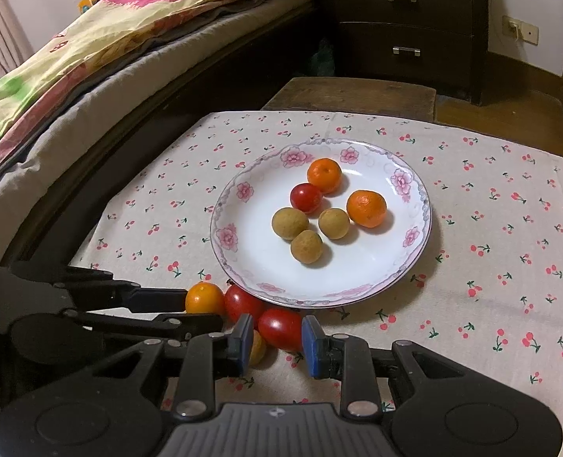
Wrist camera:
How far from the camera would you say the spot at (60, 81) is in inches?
about 10.9 inches
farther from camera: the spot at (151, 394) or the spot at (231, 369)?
the spot at (231, 369)
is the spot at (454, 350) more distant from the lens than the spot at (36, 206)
no
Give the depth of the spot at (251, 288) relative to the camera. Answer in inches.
about 7.9 inches
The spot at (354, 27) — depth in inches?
about 31.4 inches
